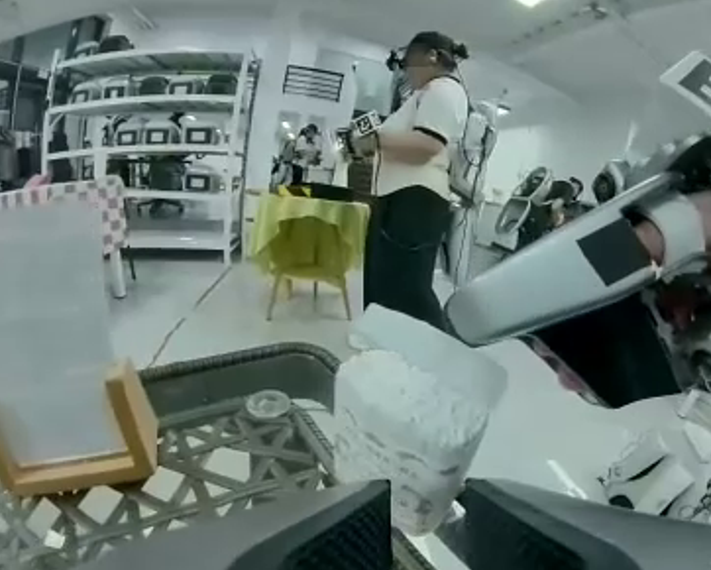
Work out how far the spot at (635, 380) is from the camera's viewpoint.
0.09 m.
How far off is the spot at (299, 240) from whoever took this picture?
2.01 m.
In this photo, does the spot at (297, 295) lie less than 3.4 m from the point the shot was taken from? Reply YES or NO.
YES.
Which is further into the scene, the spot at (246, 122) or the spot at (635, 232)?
The spot at (246, 122).
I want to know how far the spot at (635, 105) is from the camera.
2.25 m.
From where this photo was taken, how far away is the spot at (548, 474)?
0.86 m.
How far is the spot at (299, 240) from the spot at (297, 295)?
0.43 m.
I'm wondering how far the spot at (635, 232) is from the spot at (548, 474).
1.30 m.
